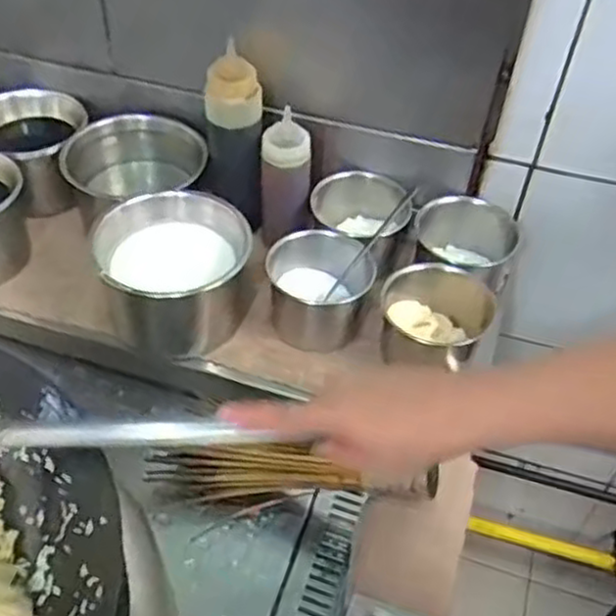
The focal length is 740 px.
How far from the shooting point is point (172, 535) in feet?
2.446

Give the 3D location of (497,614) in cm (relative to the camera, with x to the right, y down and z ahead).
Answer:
(35.5, 57.7, 137.3)

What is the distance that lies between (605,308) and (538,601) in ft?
2.136

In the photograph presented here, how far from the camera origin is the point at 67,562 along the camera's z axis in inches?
22.10

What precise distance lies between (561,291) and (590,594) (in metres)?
0.699

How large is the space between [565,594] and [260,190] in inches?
40.12

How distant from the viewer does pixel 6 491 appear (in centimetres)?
62.2

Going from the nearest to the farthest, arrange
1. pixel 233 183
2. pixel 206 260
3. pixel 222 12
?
pixel 206 260
pixel 233 183
pixel 222 12

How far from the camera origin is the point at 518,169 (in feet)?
3.071

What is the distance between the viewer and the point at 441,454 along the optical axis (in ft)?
1.665

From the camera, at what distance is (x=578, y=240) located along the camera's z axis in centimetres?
99.0

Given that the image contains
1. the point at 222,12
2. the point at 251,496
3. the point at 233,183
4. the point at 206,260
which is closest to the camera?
the point at 251,496

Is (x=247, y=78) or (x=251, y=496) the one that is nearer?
(x=251, y=496)

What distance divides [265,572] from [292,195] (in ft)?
1.402

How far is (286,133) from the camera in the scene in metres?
0.858

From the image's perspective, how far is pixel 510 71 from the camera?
84.5 centimetres

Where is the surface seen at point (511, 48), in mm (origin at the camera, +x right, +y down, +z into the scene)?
(216, -276, 816)

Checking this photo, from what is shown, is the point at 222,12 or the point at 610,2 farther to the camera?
the point at 222,12

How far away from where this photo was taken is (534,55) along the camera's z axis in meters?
0.837

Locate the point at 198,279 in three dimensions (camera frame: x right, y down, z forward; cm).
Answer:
(-12.2, -3.1, 81.8)

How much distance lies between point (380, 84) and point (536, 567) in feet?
3.311

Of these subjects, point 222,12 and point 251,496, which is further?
point 222,12

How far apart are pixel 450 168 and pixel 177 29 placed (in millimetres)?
494
